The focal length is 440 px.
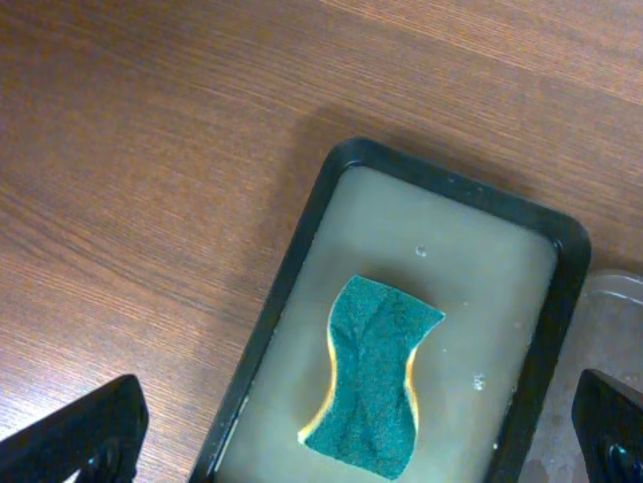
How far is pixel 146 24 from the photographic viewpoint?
378 millimetres

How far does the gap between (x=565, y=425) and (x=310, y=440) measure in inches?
7.01

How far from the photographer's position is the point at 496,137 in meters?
0.33

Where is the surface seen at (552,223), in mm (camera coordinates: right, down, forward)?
(160, -13, 287)

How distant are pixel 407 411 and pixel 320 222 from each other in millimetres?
145

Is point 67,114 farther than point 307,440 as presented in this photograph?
Yes

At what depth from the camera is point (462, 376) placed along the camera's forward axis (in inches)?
11.75

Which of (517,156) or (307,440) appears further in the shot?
(517,156)

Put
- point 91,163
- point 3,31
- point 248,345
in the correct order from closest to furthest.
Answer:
point 248,345, point 91,163, point 3,31

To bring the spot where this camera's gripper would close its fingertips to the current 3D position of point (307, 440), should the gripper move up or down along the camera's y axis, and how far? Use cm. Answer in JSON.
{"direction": "down", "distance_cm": 9.1}

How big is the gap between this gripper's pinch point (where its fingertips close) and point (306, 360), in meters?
0.22

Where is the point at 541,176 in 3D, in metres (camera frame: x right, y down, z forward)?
(0.171, -0.050, 0.322)

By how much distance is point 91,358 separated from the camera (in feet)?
1.08

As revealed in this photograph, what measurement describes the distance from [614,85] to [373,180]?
21.3 cm

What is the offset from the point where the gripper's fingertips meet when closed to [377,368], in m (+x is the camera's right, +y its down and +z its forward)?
(0.028, 0.048, 0.183)

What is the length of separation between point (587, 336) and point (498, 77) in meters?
0.21

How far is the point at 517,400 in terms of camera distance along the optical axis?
0.940 ft

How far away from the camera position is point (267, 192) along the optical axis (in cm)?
34.1

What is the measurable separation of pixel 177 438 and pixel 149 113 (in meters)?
0.25

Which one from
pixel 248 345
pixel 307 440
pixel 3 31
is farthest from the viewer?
pixel 3 31

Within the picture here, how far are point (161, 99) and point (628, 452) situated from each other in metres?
0.38

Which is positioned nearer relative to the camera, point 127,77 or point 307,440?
point 307,440

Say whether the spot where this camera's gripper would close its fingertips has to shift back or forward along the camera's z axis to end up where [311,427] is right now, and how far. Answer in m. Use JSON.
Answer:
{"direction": "forward", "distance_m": 0.184}

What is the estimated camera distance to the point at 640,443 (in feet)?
0.23

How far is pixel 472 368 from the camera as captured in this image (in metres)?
0.30

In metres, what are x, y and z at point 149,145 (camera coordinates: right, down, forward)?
(-0.135, -0.076, 0.357)

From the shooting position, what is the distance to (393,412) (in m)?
0.27
